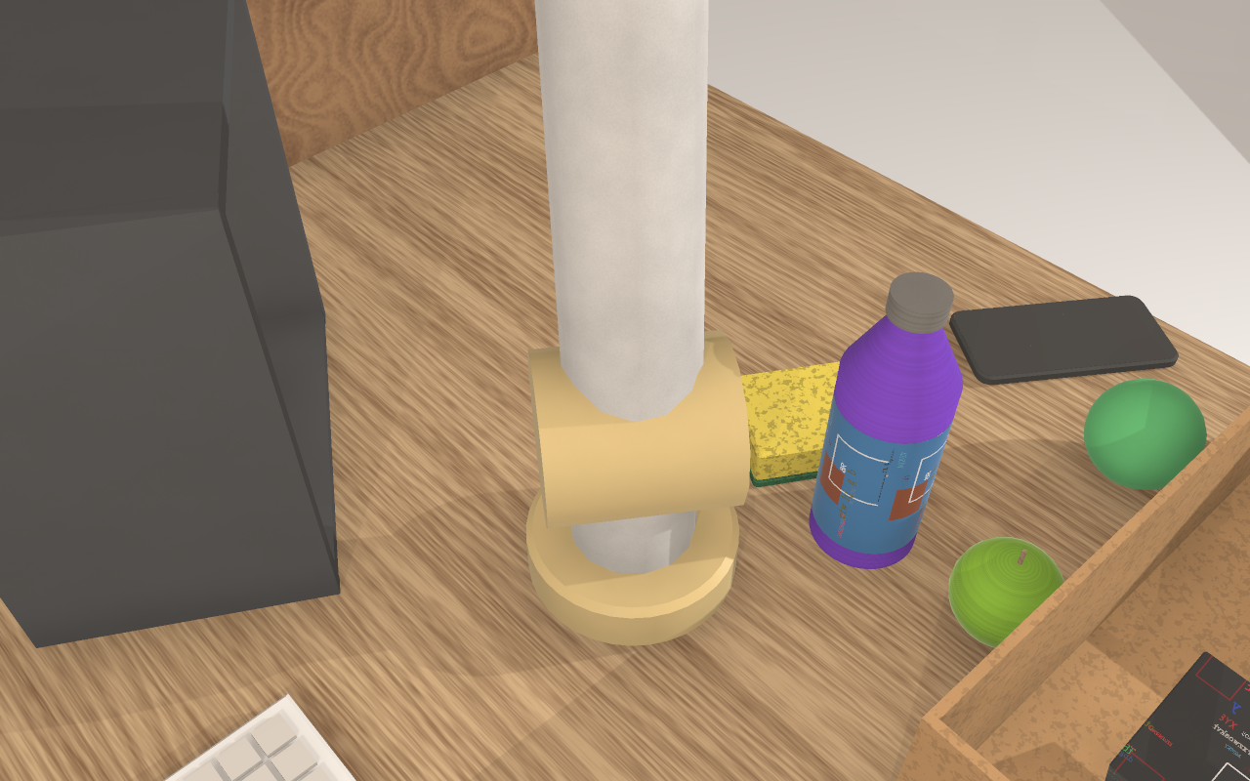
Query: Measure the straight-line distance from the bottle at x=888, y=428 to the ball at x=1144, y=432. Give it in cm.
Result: roughly 18.5 cm
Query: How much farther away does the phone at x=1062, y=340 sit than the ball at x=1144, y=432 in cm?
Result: 12.4 cm behind.
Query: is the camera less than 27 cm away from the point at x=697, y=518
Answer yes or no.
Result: No
